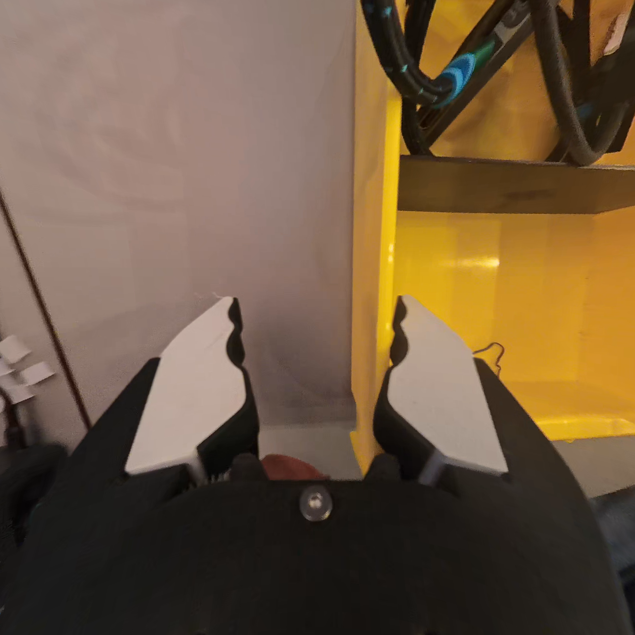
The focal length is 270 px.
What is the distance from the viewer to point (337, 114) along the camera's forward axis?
176 mm

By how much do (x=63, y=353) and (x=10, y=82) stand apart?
0.552 ft

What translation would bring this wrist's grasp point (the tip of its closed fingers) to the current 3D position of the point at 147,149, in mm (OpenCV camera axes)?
(-108, -97, 27)

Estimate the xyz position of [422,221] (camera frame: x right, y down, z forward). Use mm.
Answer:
(75, -69, 190)

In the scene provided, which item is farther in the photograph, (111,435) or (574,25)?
(574,25)

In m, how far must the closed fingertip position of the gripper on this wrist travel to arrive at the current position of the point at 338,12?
0.185

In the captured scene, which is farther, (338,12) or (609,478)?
(609,478)

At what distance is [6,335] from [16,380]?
3.2cm

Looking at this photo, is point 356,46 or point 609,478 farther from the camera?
point 609,478

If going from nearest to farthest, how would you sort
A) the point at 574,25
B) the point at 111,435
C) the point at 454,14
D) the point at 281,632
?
the point at 281,632, the point at 111,435, the point at 574,25, the point at 454,14

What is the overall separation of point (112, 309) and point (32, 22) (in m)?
0.170

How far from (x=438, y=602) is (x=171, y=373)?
7.9 cm

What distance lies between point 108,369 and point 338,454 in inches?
7.00

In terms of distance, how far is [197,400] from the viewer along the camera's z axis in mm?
73

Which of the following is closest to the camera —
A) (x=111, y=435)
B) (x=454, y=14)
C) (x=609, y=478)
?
(x=111, y=435)

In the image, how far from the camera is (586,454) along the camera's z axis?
0.751 feet

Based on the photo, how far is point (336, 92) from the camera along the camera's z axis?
174 millimetres

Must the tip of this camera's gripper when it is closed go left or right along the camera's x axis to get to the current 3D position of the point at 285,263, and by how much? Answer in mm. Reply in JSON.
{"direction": "left", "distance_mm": 23}

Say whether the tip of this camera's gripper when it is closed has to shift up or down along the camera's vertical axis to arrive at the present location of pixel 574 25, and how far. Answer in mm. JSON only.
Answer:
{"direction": "up", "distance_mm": 153}

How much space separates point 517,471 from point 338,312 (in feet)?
0.472

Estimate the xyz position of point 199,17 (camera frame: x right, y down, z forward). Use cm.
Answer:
(-7.2, -18.2, 16.2)

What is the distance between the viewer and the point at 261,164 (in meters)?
0.176

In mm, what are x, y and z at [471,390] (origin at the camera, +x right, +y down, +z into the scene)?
(44, 21, 75)

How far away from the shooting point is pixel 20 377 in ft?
0.618

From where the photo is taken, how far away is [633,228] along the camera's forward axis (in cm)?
18.0

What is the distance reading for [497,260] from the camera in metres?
0.199

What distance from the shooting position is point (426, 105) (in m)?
0.093
